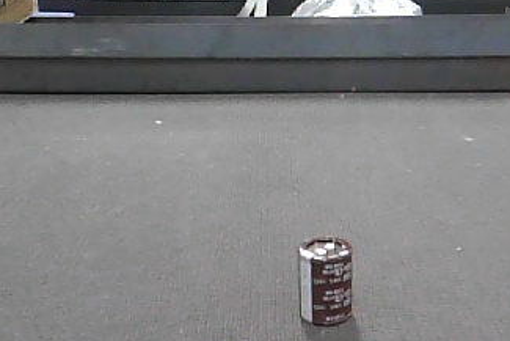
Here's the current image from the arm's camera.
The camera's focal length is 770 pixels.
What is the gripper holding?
No gripper is visible in the photo, and nothing is seen being held.
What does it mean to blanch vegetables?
Boil briefly, then cool in ice water.
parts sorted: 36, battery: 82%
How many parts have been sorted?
36 parts
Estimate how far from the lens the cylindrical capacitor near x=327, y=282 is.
41.9 cm
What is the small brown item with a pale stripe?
It is an electrolytic capacitor.
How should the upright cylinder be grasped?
Gently by its sides, avoiding the terminals.
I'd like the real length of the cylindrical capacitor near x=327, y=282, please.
4.9 cm
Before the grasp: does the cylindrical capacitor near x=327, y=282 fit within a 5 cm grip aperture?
yes
